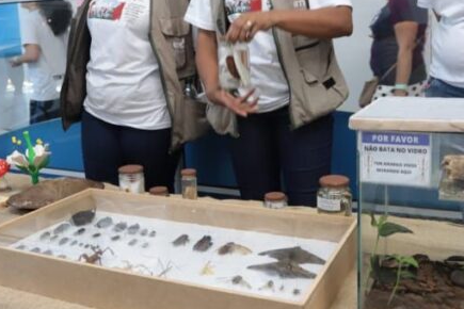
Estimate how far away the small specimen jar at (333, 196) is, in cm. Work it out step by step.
Edge pixels: (333, 174), (333, 213)
Actual size ≈ 9.2 cm
Apparent size = 213 - 174 = 39 px
Focal length ≈ 540 px
Depth = focal length · actual size / apparent size = 540 · 9.2 / 39 = 127.4 cm
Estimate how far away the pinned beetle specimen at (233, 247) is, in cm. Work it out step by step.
Edge pixels: (217, 251), (252, 251)
Actual size ≈ 7.9 cm
Apparent size = 252 - 217 = 35 px
Depth = focal length · actual size / apparent size = 540 · 7.9 / 35 = 121.9 cm
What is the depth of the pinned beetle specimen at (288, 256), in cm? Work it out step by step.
Edge pixels: (261, 251), (325, 260)
Actual size ≈ 13.6 cm
Apparent size = √((325 - 261)² + (260 - 251)²) = 65 px
Depth = focal length · actual size / apparent size = 540 · 13.6 / 65 = 113.0 cm
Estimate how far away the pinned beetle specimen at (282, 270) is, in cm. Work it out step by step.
Edge pixels: (248, 267), (316, 274)
Actual size ≈ 13.8 cm
Apparent size = √((316 - 248)² + (274 - 267)²) = 68 px
Depth = focal length · actual size / apparent size = 540 · 13.8 / 68 = 109.6 cm
